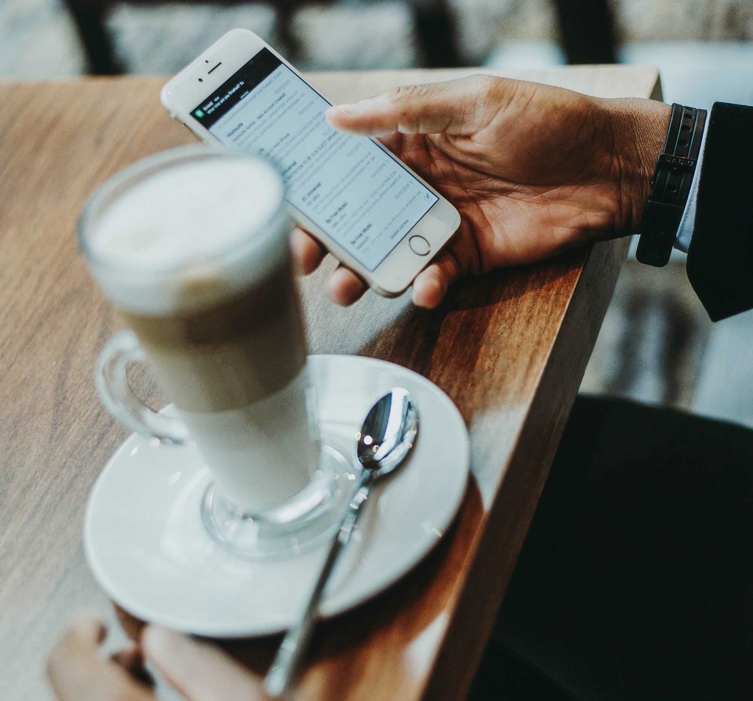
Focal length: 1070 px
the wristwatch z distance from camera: 475 mm.
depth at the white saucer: 343 mm.
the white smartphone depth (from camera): 450 mm.
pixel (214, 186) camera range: 343 mm.
